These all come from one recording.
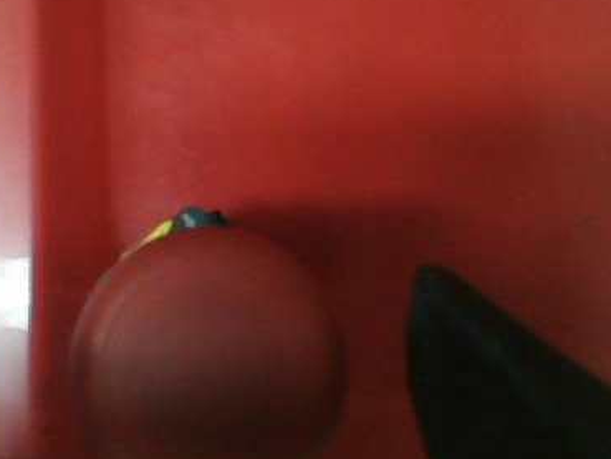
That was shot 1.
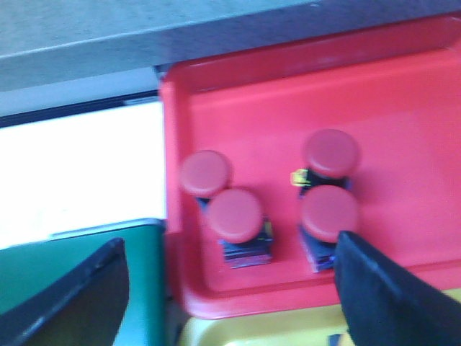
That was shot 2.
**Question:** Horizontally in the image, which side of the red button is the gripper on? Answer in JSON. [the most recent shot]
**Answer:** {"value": "left"}

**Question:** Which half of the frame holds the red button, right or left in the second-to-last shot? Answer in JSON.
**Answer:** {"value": "left"}

